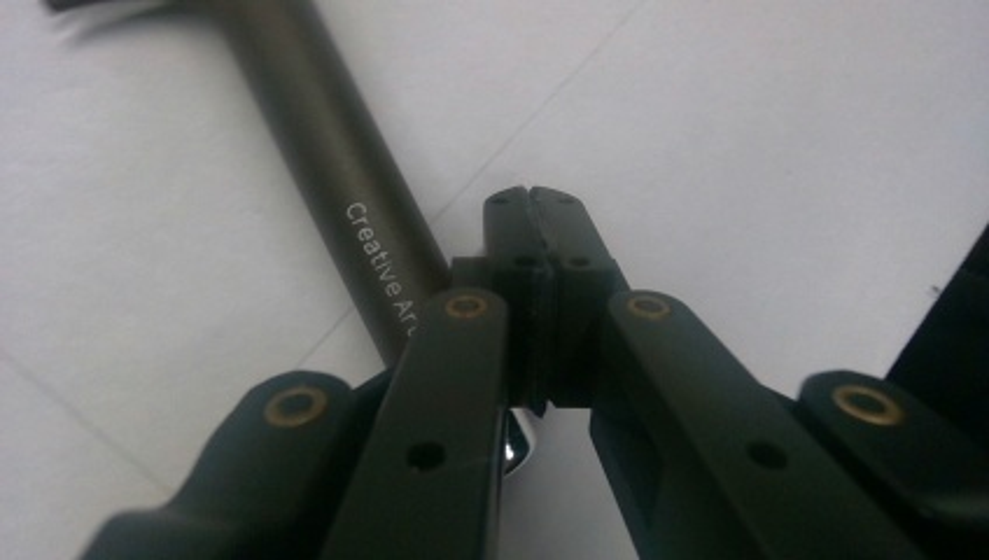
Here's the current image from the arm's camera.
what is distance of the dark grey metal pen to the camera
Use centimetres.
9.5 centimetres
